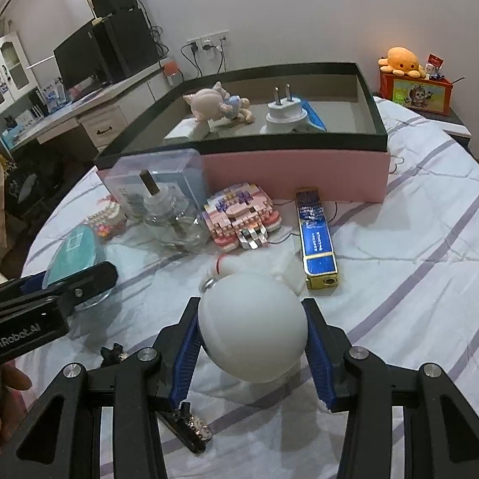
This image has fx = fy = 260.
Which way, right or left, would the orange plush travel in the picture if someone kicked it straight at the pink brick model? Answer: left
Suppose a caption reads 'the pink brick model appears on the right side of the orange plush'. Is the caption correct? Answer: no
If the box @ (x=420, y=94) were knocked straight sideways toward the farther of the photo's left and right edges, which edge would it head for, right or left? Answer: left
If a point cloud filter discards everything beyond a cutoff distance, which of the pink brick model or the pig figurine could survive while the other is cut? Answer: the pink brick model
Would the box @ (x=420, y=94) sit on the left once the photo is rotated through 180 degrees? Answer: yes
Would the pig figurine lead if the pig figurine and the orange plush got reeled in toward the camera together? Answer: yes
